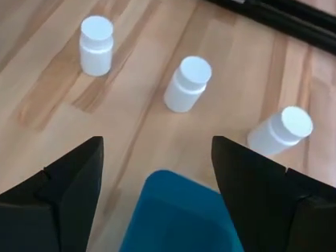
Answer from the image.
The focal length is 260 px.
How far are the tips of the gripper jaws from the bottles at (96, 45)?
(A) 21.0 cm (B) 10.3 cm
Answer: A
